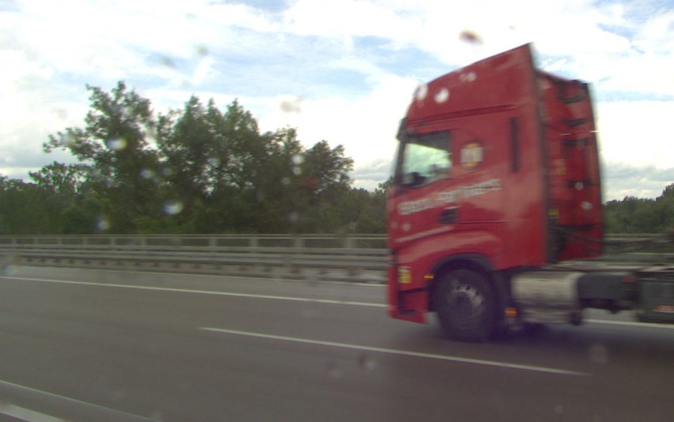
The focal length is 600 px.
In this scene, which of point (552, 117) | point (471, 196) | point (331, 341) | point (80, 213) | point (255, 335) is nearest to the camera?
point (552, 117)

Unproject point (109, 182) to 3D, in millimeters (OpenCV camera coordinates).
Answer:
(-17273, -2056, 50101)

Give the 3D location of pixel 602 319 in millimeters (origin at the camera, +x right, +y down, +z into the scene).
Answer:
(3298, 1298, 7015)

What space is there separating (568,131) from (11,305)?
38.5 feet

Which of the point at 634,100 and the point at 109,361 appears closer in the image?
the point at 109,361

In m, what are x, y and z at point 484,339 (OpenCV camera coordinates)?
(2.08, 1.74, 8.18)

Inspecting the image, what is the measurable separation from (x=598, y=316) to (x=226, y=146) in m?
44.9

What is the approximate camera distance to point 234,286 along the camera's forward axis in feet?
56.6

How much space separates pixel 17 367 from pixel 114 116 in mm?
44841

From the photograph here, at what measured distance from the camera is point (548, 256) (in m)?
7.23

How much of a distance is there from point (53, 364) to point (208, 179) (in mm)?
51476

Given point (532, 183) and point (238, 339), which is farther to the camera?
point (238, 339)

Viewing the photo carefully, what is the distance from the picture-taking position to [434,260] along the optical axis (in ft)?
27.5

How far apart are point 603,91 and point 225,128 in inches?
1862

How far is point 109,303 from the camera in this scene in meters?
13.5

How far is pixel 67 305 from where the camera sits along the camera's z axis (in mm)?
13165

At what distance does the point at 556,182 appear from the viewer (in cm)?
723

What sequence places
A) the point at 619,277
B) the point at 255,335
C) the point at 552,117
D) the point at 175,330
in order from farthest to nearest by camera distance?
the point at 175,330, the point at 255,335, the point at 552,117, the point at 619,277

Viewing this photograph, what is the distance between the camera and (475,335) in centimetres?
854

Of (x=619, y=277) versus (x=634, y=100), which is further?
(x=634, y=100)

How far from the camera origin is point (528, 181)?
748 cm

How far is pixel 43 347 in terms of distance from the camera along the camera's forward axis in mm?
8502

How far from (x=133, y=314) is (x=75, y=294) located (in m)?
4.74
